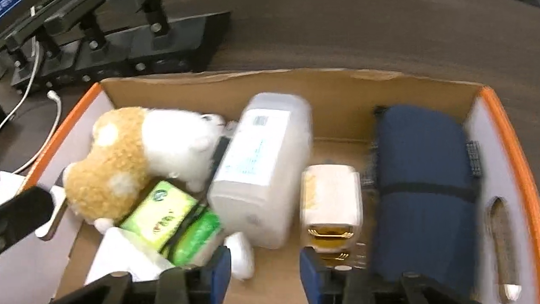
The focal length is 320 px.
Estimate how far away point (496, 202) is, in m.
0.161
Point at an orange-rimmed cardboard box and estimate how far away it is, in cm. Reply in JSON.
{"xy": [509, 146], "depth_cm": 14.9}
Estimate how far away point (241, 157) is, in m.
0.178
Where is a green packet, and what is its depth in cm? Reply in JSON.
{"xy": [168, 216], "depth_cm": 21.0}
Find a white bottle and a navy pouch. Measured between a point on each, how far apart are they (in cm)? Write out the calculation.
White bottle: pixel (261, 169), depth ≈ 17.0 cm
Navy pouch: pixel (423, 191), depth ≈ 16.8 cm
Offset across the image ≈ 9.4 cm
Depth offset = 17.0 - 16.8 = 0.2 cm
Total distance = sqrt(offset across the image^2 + depth offset^2) = sqrt(9.4^2 + 0.2^2) = 9.4 cm
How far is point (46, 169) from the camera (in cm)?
20.1
